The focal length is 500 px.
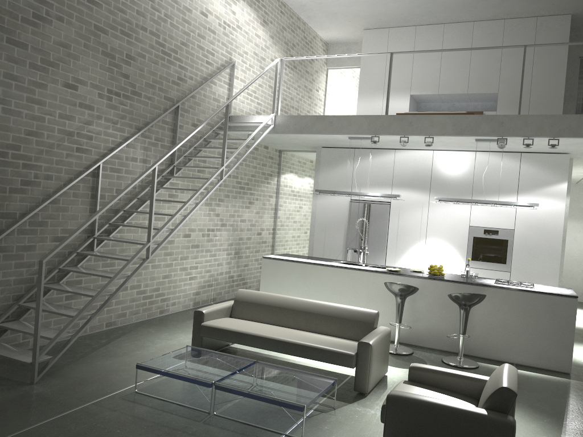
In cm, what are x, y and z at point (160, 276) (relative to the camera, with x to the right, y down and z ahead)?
(-195, 87, 748)

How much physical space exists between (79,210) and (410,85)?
7.78 metres

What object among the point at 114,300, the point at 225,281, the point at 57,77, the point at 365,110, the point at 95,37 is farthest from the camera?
the point at 365,110

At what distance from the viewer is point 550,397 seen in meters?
5.34

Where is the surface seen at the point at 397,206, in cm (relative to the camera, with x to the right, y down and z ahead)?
(190, -21, 906)

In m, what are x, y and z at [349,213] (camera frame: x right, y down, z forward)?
(1.08, -0.09, 9.38)

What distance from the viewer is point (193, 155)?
26.2 ft

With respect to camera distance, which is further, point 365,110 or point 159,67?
point 365,110

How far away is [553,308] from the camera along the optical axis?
6324 millimetres

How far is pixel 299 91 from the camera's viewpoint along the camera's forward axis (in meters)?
11.4

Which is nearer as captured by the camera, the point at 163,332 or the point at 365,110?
the point at 163,332

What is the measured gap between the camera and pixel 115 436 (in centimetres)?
370

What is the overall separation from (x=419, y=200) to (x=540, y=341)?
129 inches

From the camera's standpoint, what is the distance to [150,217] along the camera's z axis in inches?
230

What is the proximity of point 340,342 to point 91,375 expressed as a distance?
2.50 meters

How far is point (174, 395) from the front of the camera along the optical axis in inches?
179

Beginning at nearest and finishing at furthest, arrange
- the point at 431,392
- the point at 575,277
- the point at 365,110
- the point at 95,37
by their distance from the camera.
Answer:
the point at 431,392 < the point at 95,37 < the point at 365,110 < the point at 575,277

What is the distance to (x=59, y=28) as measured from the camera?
556cm

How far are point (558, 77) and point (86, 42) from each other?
8672mm

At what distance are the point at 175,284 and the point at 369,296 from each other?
2.97m

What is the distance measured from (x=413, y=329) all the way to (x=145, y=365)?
3.92m

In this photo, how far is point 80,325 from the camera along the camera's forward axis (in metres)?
6.17

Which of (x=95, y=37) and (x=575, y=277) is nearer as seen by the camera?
(x=95, y=37)
